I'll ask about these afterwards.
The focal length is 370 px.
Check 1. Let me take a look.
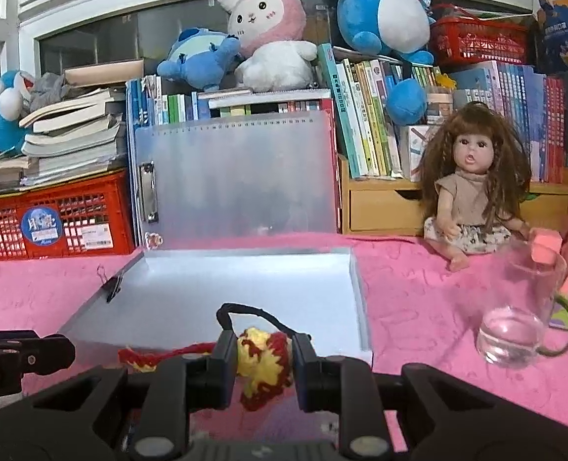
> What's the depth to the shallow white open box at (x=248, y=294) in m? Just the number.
0.437
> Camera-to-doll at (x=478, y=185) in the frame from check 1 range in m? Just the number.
0.513
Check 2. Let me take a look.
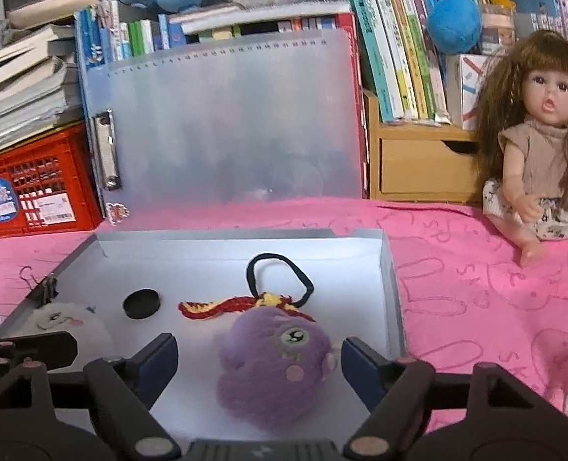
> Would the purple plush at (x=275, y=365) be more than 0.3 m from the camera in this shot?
Nope.
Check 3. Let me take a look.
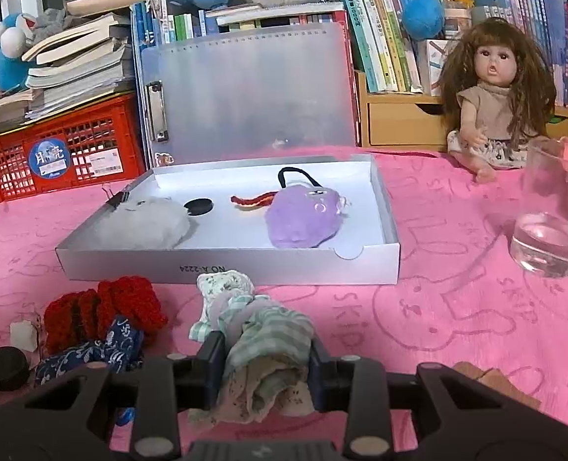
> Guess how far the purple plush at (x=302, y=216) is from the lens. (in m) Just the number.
0.309
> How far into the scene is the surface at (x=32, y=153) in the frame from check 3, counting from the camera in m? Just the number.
0.574
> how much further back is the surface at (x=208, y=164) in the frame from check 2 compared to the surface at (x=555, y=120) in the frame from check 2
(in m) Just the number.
0.133
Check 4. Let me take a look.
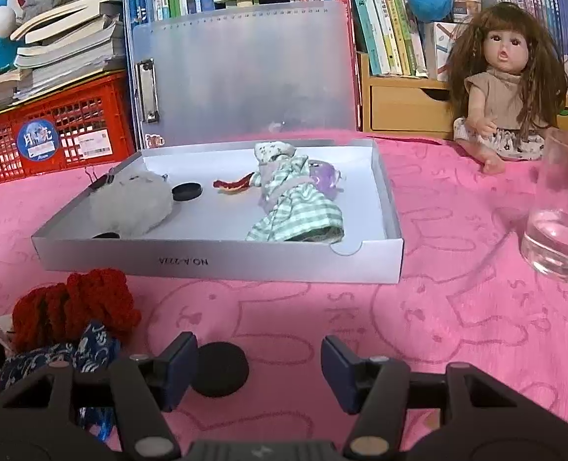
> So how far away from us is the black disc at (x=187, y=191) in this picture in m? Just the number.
0.386
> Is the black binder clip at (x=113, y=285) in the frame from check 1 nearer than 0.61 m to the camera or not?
Yep.
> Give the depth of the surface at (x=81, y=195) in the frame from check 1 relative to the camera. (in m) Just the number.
0.576
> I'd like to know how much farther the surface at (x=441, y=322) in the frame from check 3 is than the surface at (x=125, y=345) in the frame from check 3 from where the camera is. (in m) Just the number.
0.059
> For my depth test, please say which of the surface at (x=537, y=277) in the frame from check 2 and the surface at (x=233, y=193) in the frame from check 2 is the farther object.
surface at (x=233, y=193) in the frame from check 2
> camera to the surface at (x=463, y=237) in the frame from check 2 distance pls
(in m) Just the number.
0.353
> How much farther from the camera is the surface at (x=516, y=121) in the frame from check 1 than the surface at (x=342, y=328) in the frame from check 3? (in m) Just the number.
0.362
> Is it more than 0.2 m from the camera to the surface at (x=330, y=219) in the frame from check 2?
Yep.
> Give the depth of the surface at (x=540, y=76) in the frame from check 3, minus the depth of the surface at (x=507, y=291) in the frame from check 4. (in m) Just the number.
0.189
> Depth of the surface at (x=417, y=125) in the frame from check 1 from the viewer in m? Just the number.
0.588
